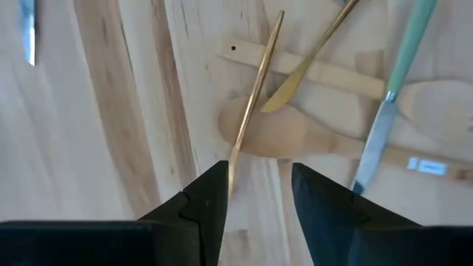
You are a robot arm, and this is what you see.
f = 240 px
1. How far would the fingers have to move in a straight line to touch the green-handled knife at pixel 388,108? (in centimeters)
20.1 centimeters.
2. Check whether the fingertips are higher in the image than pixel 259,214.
Yes.
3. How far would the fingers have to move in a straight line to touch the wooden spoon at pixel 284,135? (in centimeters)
14.7 centimeters.
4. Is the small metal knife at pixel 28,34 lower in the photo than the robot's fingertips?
No.
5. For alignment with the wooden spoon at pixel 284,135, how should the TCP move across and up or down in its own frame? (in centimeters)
3.8 centimeters right, then 3.1 centimeters down.
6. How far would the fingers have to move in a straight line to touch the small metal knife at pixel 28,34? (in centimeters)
27.9 centimeters.
